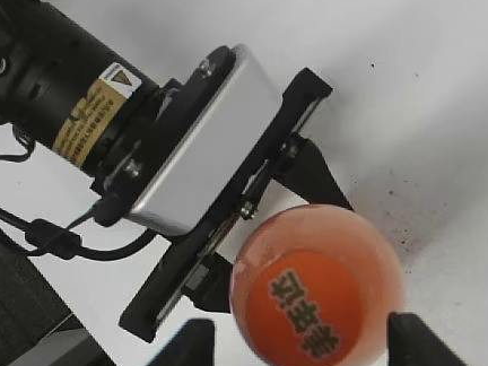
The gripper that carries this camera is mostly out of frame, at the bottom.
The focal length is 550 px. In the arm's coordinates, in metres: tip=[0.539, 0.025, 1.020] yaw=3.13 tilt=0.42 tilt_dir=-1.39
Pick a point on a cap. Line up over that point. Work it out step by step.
Cap: at (306, 313)
Where the gripper would land: (304, 349)
Error right in the picture ~ 0.001 m
Error up in the picture ~ 0.008 m
Picture right, in the arm's axes = (cos(yaw), sin(yaw)) = (cos(3.13), sin(3.13)) = (-1.000, 0.012)
Picture up, in the arm's axes = (-sin(yaw), cos(yaw)) = (-0.012, -1.000)
Move = error right * picture right + error up * picture up = 0.001 * (-1.000, 0.012) + 0.008 * (-0.012, -1.000) = (-0.001, -0.008) m
Target = tip + move = (0.539, 0.025) + (-0.001, -0.008) = (0.538, 0.017) m
Length of the move = sqrt((-0.001)**2 + (-0.008)**2) = 0.008 m
Lined up before the move (within 0.02 m)? 0.008 < 0.02, so yes
